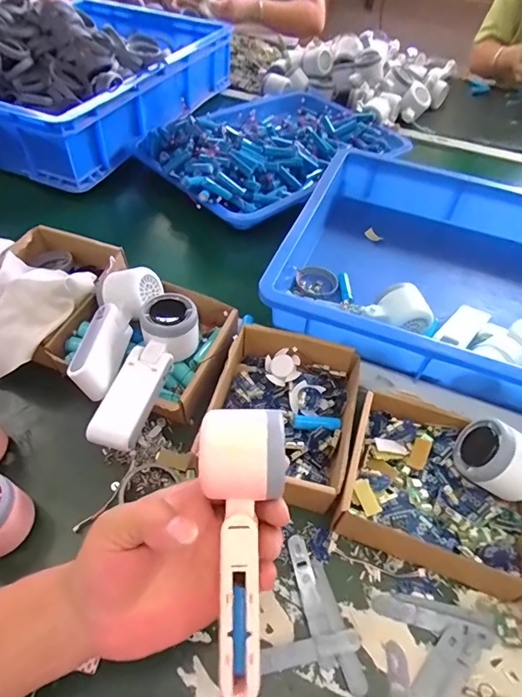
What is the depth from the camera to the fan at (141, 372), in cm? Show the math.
Edges: (183, 295), (111, 449)
True size across the line of sight ≈ 16.8 cm
Apparent size = √((183 − 111)² + (449 − 295)²) = 170 px
Focal length ≈ 420 px
Depth = focal length × true size ÷ apparent size = 420 × 16.8 ÷ 170 = 41.5 cm
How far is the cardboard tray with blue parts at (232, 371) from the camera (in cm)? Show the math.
Edges: (332, 344), (288, 505)
True size across the line of sight ≈ 17.2 cm
Apparent size = √((332 − 288)² + (505 − 344)²) = 167 px
Depth = focal length × true size ÷ apparent size = 420 × 17.2 ÷ 167 = 43.3 cm
